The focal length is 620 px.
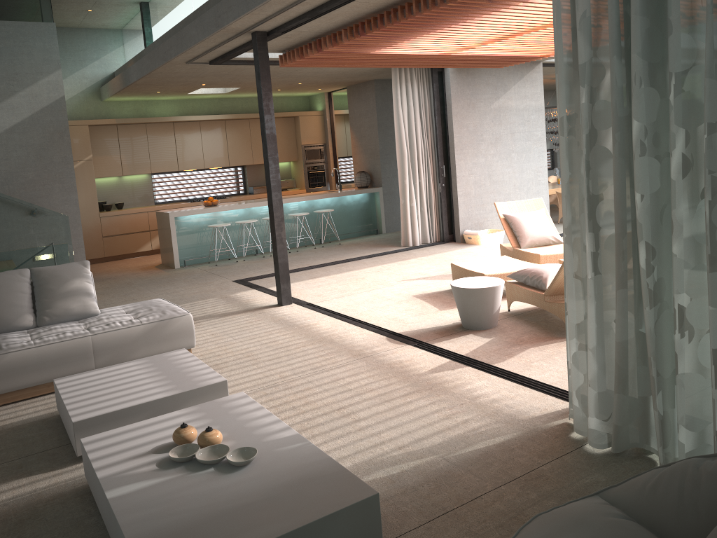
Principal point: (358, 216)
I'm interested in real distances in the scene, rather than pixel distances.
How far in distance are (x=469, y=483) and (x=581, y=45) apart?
2.17 m

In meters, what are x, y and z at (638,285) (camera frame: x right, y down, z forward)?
(1.35, 0.33, 2.98)

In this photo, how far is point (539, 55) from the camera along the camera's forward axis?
891 centimetres

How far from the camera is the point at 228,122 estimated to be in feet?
41.4

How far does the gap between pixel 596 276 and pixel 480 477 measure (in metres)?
1.13

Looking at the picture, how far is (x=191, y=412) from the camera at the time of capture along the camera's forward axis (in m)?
3.43

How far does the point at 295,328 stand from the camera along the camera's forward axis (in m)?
5.84

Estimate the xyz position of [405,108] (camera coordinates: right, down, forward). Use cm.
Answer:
(76, -175, 1001)

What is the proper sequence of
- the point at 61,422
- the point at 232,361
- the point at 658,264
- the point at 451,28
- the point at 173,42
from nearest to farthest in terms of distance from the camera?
the point at 658,264, the point at 61,422, the point at 232,361, the point at 451,28, the point at 173,42

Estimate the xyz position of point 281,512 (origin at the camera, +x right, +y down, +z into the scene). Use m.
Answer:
(-0.30, 1.14, 2.39)

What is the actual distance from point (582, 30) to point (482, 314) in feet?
9.58

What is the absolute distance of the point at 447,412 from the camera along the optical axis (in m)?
3.73

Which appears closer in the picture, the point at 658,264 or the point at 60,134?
the point at 658,264

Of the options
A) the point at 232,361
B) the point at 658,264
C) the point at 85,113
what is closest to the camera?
the point at 658,264

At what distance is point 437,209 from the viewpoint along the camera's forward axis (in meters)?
10.4

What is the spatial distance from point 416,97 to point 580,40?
7.11 m

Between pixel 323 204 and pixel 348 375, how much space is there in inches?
281

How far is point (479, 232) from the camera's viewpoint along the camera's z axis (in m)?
9.91

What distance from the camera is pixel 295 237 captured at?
1071cm

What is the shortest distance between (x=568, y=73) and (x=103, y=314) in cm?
428

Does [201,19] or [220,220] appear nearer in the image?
[201,19]

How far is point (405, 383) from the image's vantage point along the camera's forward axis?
14.0ft

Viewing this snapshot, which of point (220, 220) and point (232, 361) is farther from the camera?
point (220, 220)
